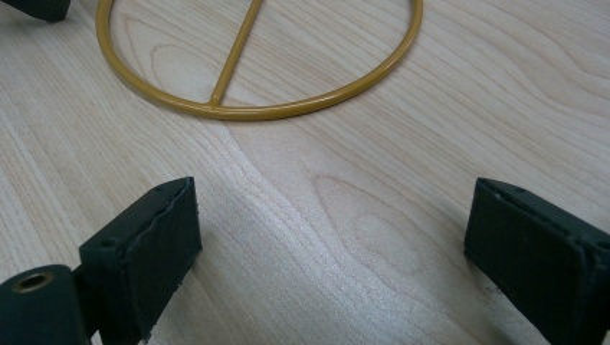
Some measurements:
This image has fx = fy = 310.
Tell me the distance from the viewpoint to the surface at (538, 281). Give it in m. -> That's 0.063 m.
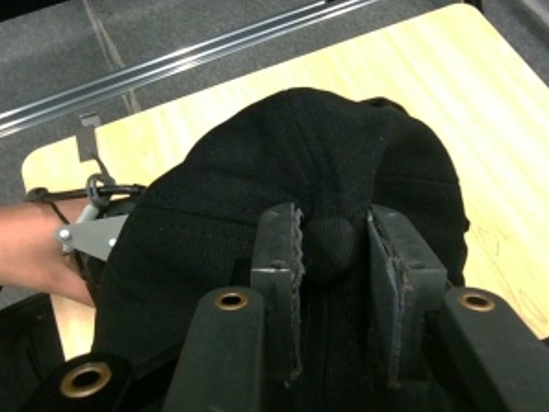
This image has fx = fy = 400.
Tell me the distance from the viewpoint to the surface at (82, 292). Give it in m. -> That's 0.334 m.
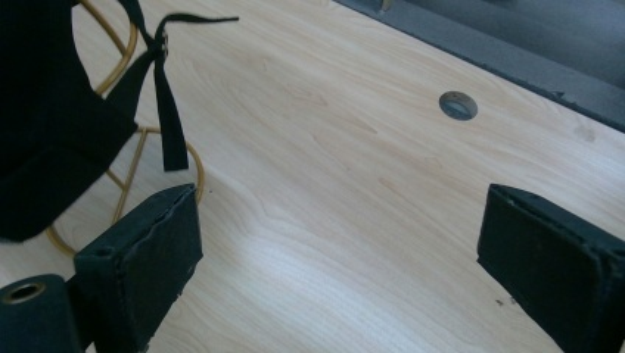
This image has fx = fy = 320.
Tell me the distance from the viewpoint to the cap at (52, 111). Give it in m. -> That's 0.149 m.
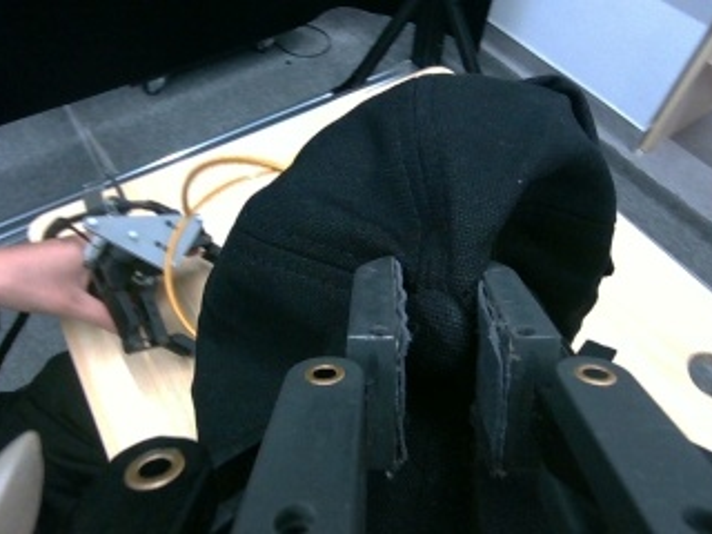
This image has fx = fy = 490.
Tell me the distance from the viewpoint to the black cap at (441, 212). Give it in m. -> That's 0.112 m.
